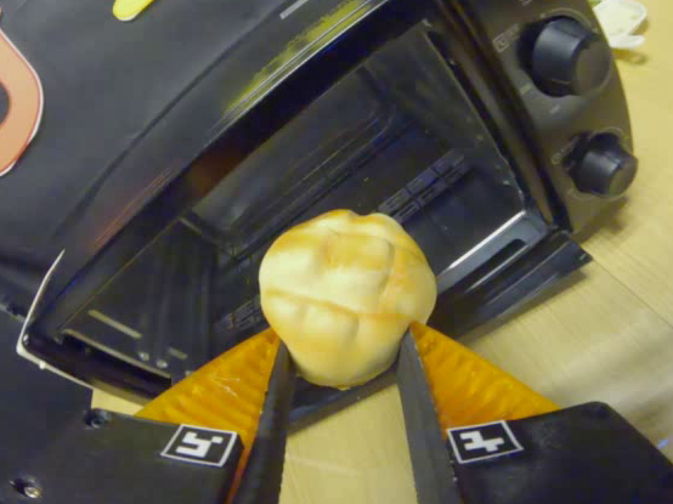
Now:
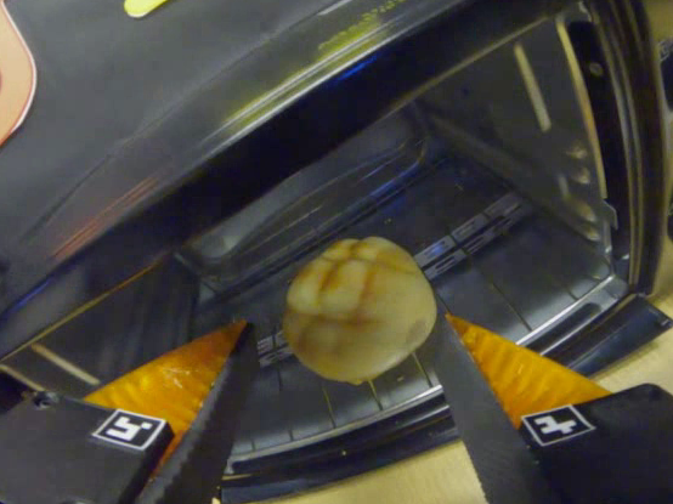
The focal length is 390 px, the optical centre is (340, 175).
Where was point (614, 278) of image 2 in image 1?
[531, 217]
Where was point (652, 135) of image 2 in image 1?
[513, 106]
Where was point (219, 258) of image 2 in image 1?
[230, 226]
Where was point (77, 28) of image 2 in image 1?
[72, 39]
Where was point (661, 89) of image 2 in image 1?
[513, 70]
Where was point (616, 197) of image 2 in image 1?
[505, 153]
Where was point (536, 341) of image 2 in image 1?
[471, 272]
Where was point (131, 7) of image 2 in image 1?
[120, 12]
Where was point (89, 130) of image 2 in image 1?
[101, 127]
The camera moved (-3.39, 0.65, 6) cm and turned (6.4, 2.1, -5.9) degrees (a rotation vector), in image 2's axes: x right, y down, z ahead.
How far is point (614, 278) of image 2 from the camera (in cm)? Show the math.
Same point in image 1: (531, 217)
Lens distortion: too large to triangulate
Estimated depth ~ 15.7 cm
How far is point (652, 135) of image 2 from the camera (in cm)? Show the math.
Same point in image 1: (513, 106)
Lens distortion: too large to triangulate
Estimated depth ~ 9.9 cm
